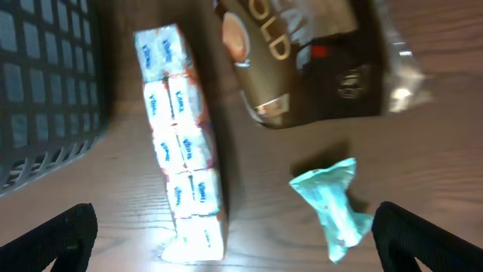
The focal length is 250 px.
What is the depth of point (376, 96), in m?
0.140
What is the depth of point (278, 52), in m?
0.224
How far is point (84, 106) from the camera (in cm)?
26.7
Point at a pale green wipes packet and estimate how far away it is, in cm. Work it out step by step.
Position in the image: (321, 185)
Edge pixels: (321, 169), (359, 242)
Size in pixels = √((359 − 321)² + (242 − 169)²) = 82 px
Actual size ≈ 10.6 cm
Depth = focal length × actual size / size in pixels = 250 × 10.6 / 82 = 32.3 cm
